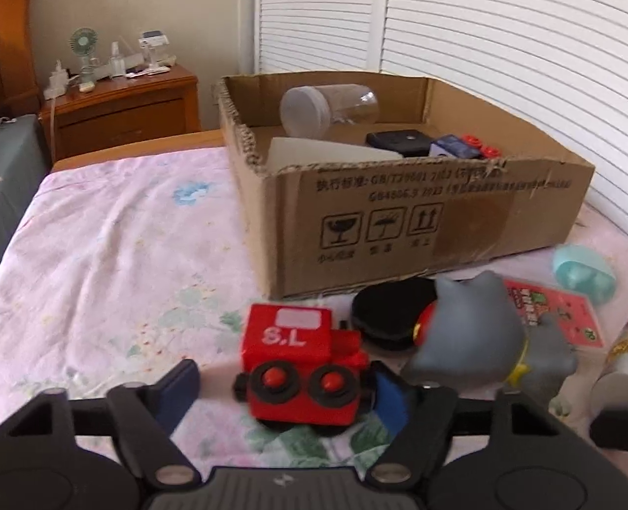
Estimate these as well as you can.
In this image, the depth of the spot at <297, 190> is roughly 15 cm.
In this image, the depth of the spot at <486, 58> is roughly 51 cm.
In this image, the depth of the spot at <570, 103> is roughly 41 cm.
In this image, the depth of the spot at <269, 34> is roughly 119 cm.
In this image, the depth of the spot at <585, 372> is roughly 16 cm.
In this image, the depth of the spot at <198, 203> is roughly 27 cm.
